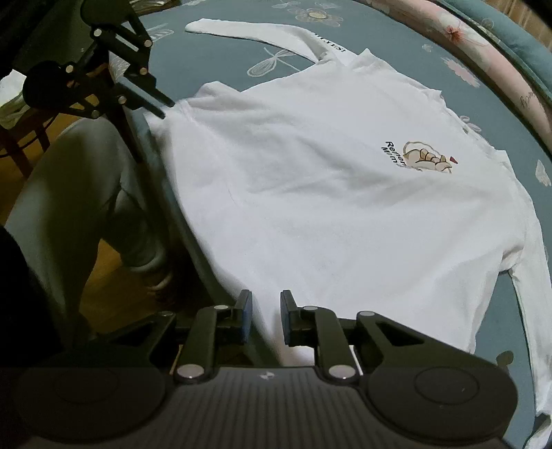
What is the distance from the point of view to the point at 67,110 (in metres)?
0.145

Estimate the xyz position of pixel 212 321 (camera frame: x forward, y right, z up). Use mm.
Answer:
(85, -19, -29)

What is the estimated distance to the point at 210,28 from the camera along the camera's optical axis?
441mm

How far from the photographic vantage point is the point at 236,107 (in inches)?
11.30

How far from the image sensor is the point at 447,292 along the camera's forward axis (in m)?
0.218

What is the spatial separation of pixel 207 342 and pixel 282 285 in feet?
0.381

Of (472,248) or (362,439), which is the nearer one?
(362,439)

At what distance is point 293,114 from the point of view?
291 millimetres

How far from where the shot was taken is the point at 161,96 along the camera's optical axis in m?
0.197

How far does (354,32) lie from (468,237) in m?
0.586

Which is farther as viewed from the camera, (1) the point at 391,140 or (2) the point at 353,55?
(2) the point at 353,55

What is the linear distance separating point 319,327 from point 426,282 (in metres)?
0.191

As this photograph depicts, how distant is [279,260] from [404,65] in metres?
0.553

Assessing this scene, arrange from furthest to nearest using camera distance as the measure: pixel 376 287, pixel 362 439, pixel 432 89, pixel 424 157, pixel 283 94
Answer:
pixel 432 89 > pixel 283 94 > pixel 424 157 > pixel 376 287 > pixel 362 439

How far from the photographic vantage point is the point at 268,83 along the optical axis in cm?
34.0

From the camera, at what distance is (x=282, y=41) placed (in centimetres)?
40.8

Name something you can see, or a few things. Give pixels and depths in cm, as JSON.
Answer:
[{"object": "blue floral bedspread", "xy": [220, 45], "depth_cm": 40.0}]

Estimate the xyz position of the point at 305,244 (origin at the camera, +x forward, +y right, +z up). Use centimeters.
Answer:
(22.9, 3.3, -0.5)
